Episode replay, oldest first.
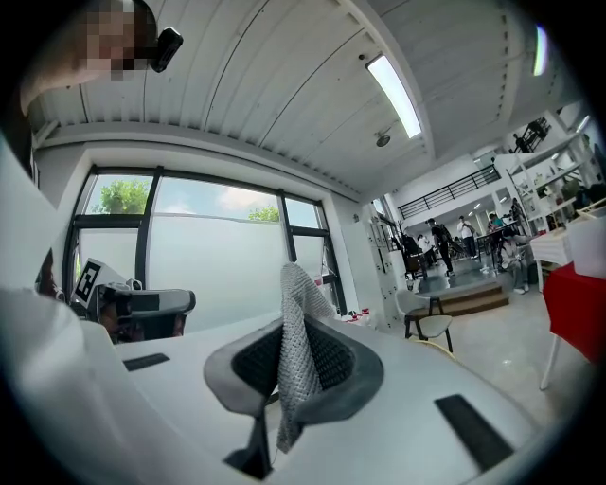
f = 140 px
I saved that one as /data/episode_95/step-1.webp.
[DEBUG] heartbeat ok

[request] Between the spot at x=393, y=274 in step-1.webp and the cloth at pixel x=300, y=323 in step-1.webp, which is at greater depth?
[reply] spot at x=393, y=274 in step-1.webp
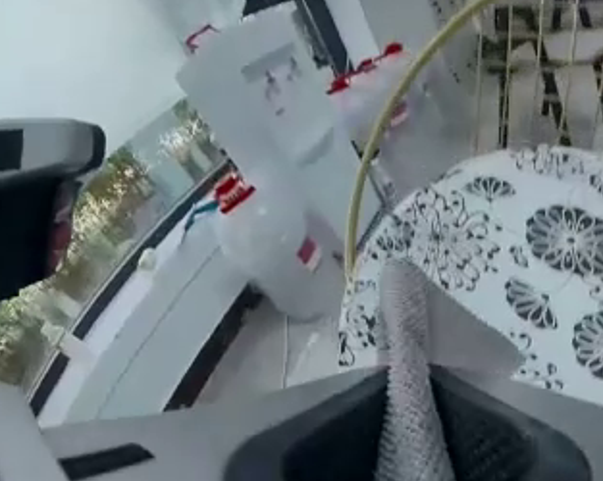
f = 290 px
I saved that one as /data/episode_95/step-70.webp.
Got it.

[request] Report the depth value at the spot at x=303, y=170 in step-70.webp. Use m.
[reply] 0.95
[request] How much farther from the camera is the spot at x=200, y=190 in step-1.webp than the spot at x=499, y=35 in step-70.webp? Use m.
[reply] 0.82
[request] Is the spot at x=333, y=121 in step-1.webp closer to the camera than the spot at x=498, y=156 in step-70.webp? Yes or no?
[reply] No.
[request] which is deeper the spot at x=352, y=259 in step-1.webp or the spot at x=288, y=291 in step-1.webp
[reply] spot at x=352, y=259 in step-1.webp
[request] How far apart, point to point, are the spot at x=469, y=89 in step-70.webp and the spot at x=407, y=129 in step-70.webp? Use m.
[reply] 0.71
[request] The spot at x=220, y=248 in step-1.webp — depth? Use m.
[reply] 1.49
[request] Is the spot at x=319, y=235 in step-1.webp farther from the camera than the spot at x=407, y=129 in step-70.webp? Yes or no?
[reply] Yes.
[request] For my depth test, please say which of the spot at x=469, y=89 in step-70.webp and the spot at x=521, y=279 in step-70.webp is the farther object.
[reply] spot at x=469, y=89 in step-70.webp
